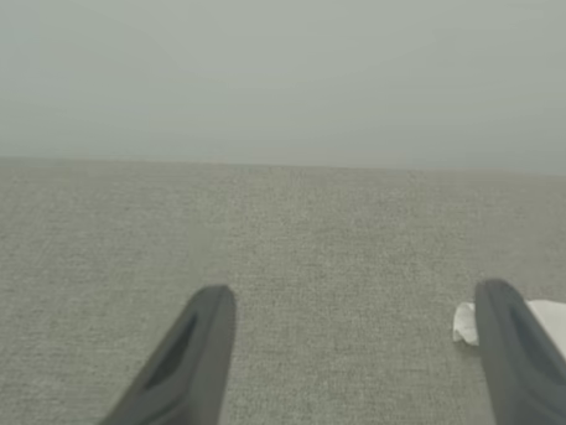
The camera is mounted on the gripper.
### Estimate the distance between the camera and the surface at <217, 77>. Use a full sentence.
The surface at <217, 77> sits 551 mm from the camera.

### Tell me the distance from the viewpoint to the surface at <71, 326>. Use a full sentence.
The z-distance from the camera to the surface at <71, 326> is 259 mm.

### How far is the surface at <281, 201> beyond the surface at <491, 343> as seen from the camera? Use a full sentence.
Relative to the camera, the surface at <281, 201> is deeper than the surface at <491, 343> by 269 mm.

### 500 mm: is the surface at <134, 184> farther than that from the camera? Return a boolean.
False

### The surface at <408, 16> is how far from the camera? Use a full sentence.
The distance from the camera to the surface at <408, 16> comes out to 509 mm.

